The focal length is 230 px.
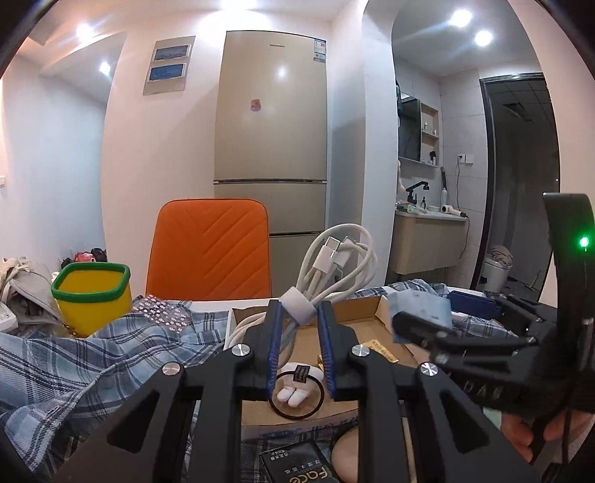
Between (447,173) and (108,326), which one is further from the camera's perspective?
(447,173)

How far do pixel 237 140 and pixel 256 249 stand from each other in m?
0.593

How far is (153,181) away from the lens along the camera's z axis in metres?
1.259

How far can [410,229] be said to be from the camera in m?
1.333

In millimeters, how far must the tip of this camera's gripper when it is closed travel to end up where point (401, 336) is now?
82

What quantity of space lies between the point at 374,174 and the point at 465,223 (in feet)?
3.359

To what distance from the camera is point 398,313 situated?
0.148m

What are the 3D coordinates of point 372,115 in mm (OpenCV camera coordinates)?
(430, -756, 1092)

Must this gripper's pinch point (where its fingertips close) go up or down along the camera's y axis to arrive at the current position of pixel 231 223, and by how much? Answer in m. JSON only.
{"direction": "up", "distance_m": 0.099}

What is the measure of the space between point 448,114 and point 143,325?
261.6 centimetres

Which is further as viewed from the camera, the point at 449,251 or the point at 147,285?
the point at 449,251

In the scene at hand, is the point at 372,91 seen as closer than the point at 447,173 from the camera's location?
Yes

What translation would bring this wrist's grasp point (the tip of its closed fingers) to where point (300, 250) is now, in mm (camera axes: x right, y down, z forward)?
(19, -21, 975)

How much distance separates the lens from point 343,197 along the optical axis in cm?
143.6

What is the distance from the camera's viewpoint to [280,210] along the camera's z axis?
102.7 centimetres

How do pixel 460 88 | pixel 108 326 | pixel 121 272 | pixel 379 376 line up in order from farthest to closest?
pixel 460 88 > pixel 121 272 > pixel 108 326 > pixel 379 376

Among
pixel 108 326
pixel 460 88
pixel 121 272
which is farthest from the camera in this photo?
pixel 460 88

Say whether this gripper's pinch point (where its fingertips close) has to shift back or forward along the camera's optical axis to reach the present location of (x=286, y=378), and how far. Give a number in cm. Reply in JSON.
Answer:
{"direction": "forward", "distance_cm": 7.8}

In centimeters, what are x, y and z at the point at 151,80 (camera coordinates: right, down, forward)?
(-102.1, -117.9, 102.5)

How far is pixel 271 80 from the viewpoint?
84.6cm

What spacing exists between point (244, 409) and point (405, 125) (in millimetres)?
2069

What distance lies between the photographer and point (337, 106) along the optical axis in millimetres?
1364

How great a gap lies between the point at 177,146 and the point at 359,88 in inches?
47.35

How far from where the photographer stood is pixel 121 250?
51.32 inches

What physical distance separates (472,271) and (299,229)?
165.0cm

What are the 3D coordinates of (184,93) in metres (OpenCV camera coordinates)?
(-0.753, -1.042, 1.140)

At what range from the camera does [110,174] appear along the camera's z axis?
3.729 ft
